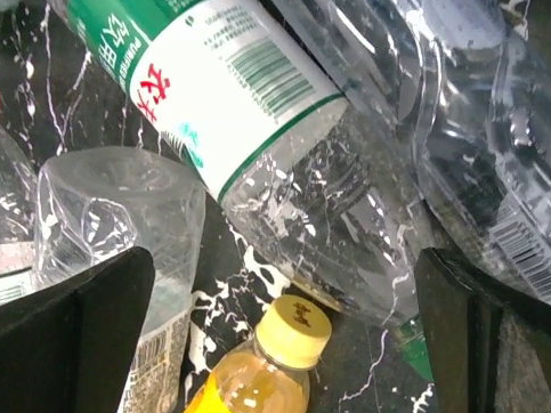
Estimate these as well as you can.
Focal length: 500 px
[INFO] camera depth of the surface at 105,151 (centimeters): 24
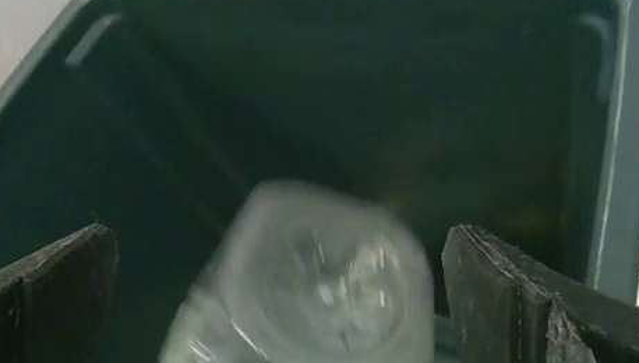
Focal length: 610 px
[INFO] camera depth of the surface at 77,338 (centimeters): 12
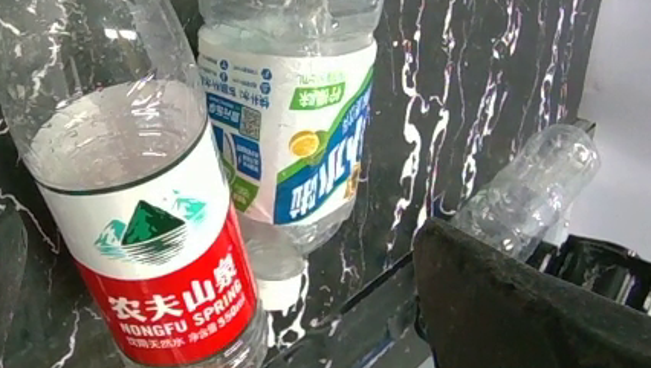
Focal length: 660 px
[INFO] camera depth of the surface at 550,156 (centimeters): 62
